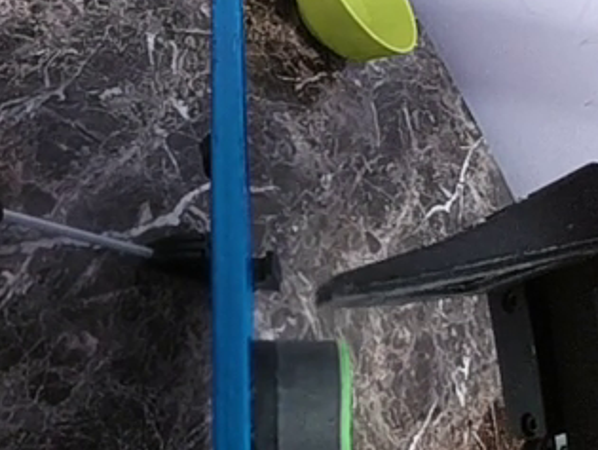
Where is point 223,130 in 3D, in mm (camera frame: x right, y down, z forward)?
(-14, -17, 117)

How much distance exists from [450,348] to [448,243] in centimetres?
36.0

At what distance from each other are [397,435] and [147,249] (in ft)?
0.69

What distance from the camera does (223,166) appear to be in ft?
0.38

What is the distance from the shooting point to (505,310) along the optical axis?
0.668 ft

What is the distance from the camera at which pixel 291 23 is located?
477mm

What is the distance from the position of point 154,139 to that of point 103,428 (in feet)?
0.51

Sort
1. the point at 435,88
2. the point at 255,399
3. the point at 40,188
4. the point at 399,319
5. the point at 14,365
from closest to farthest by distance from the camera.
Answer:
1. the point at 255,399
2. the point at 14,365
3. the point at 40,188
4. the point at 399,319
5. the point at 435,88

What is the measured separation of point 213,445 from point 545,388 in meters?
0.13

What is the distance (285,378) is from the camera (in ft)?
0.38

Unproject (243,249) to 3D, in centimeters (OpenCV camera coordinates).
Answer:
(-0.9, 0.4, 10.9)

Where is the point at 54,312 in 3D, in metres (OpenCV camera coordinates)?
(-0.105, 0.037, 0.264)

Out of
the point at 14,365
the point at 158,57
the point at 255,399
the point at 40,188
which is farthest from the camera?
the point at 158,57

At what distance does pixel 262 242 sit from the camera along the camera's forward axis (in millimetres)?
374

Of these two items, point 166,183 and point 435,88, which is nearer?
point 166,183

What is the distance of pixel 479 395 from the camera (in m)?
0.50

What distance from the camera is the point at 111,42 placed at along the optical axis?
1.112 ft

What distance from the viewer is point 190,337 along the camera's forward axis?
31.4 cm

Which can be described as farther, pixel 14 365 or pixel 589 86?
pixel 589 86

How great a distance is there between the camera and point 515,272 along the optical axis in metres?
0.17

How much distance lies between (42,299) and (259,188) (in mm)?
161

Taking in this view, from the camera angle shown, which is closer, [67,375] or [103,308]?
[67,375]

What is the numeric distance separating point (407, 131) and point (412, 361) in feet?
0.67
